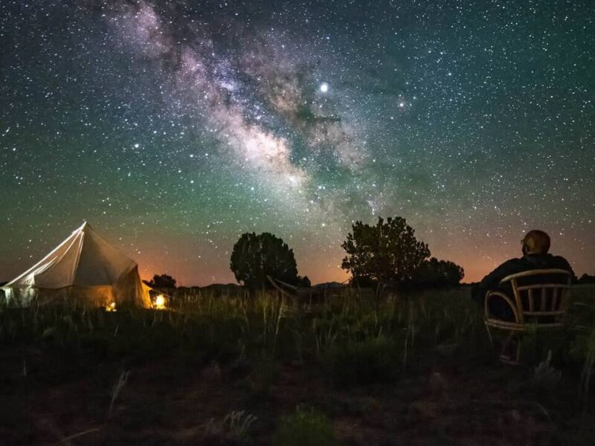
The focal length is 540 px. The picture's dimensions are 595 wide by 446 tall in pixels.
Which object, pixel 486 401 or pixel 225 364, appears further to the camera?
pixel 225 364

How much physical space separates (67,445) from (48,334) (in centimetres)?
313

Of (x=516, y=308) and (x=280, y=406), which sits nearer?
(x=280, y=406)

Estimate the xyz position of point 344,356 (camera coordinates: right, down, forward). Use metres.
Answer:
(0.39, 1.09, 4.45)

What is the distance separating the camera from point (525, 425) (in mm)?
3332

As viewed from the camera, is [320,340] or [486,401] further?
[320,340]

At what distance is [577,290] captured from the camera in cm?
1311

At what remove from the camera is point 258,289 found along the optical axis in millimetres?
18344

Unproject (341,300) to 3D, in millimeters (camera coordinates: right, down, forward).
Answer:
(914, 1606, 11227)

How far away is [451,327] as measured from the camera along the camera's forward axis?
258 inches

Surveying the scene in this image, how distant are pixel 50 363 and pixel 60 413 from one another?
4.44ft

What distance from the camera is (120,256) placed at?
16.1 m

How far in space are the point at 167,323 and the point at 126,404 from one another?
3.28 metres

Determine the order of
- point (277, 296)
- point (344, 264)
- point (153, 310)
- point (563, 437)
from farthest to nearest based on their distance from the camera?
point (344, 264) → point (277, 296) → point (153, 310) → point (563, 437)

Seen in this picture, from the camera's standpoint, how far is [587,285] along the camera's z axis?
56.0 ft

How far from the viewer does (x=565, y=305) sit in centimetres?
469

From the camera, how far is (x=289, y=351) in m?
5.37

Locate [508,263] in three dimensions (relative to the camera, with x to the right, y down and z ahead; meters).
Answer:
(1.92, 0.37, 4.95)

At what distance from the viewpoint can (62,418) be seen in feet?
11.6

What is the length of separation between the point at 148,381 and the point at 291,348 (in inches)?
60.3

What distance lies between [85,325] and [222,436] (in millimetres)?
4111

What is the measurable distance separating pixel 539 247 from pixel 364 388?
214cm

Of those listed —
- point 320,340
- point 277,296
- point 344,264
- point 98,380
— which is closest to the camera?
point 98,380
